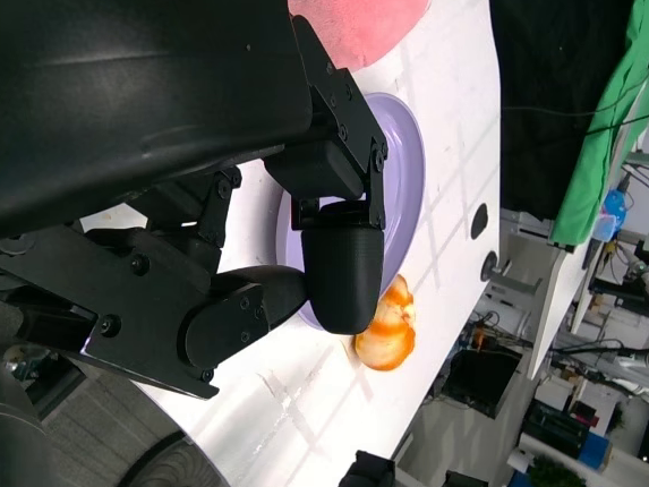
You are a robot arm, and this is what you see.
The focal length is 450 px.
The distance between the lens and the plate near (404, 195) is four hundred forty-seven millimetres.
The distance between the lens and the doll near (365, 17) is two hundred thirteen millimetres.
The distance between the lens and the orange toy near (387, 331) is four hundred sixty-one millimetres.
The distance between the lens and the surface at (86, 202) is sixty-two millimetres.
